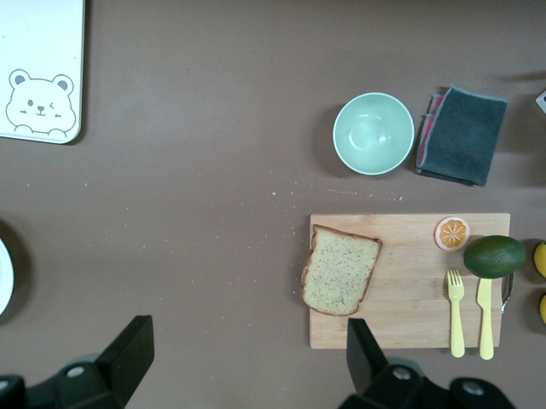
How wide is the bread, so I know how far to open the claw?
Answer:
10.7 centimetres
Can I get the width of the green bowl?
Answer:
11.8 centimetres
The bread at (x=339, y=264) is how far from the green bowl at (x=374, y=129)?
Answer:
22.1 centimetres
